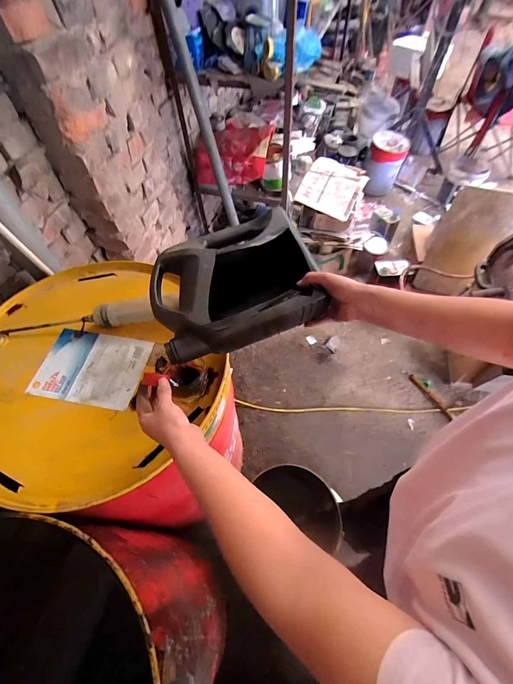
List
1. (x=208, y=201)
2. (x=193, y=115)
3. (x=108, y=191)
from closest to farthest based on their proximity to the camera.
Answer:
1. (x=108, y=191)
2. (x=193, y=115)
3. (x=208, y=201)

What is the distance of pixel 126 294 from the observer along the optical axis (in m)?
0.75

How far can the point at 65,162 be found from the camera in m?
0.81

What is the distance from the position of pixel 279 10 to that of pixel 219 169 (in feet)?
2.16

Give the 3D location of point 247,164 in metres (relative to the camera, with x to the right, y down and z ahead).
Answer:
(-0.039, -0.739, 1.310)

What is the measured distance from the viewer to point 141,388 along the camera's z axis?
0.51m

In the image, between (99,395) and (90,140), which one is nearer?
(99,395)

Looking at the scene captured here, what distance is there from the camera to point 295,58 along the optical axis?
106.4 centimetres

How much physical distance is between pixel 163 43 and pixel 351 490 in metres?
1.77

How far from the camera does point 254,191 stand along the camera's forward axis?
146.7cm

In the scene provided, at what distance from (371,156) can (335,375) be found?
4.922 feet

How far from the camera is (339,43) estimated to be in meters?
2.05

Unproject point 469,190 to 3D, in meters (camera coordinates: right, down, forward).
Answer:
(1.007, -0.712, 1.484)

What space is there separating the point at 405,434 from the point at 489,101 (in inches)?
87.53

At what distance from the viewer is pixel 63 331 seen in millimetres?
692

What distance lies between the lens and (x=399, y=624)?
0.684 ft

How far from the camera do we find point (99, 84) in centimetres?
77.6

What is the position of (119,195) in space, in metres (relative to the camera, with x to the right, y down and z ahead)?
(-0.406, -0.433, 0.931)

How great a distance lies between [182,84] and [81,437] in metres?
1.26

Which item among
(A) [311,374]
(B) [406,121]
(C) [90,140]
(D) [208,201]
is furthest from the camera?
(B) [406,121]

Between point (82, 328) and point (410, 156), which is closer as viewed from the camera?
point (82, 328)

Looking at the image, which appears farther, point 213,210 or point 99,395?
point 213,210

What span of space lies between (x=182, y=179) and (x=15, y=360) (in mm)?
1135
